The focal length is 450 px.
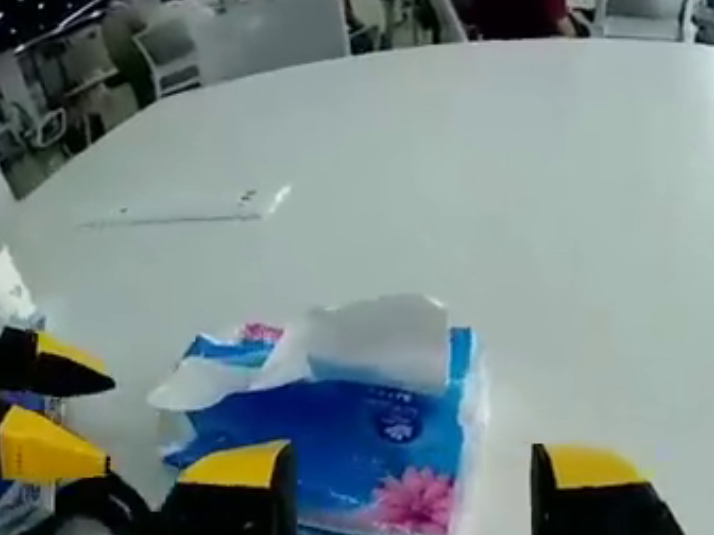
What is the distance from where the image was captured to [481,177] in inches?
14.95

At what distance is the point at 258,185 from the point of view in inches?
18.61

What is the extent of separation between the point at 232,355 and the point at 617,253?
9.67 inches

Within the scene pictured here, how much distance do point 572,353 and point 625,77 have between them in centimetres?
51.6

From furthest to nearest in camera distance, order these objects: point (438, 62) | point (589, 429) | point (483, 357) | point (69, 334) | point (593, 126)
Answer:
point (438, 62) → point (593, 126) → point (69, 334) → point (483, 357) → point (589, 429)

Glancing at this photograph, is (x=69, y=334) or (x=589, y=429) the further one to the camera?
(x=69, y=334)

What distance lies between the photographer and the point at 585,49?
0.66 metres

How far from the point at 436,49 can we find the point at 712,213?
0.70 m

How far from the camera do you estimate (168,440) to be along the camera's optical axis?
234mm

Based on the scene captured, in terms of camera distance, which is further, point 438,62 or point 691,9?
point 691,9

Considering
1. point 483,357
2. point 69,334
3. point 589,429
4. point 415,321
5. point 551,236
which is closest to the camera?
point 415,321

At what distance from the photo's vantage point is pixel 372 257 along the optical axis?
1.073 ft

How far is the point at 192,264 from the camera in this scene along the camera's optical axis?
37.9cm

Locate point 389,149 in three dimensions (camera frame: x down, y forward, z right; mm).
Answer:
(-126, 467, 34)

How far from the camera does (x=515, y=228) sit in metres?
0.31

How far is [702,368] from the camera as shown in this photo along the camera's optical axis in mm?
183

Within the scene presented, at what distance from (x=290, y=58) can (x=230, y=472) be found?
1274 mm

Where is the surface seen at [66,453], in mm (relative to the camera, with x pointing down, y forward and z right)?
(79, 149, -124)

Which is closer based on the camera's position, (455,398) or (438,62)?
(455,398)

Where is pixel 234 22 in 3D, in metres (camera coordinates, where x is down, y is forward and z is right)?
(-0.735, 1.184, -0.388)

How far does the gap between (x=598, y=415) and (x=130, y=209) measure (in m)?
0.55

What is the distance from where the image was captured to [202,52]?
1229 mm

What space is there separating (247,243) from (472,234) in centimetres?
19.1
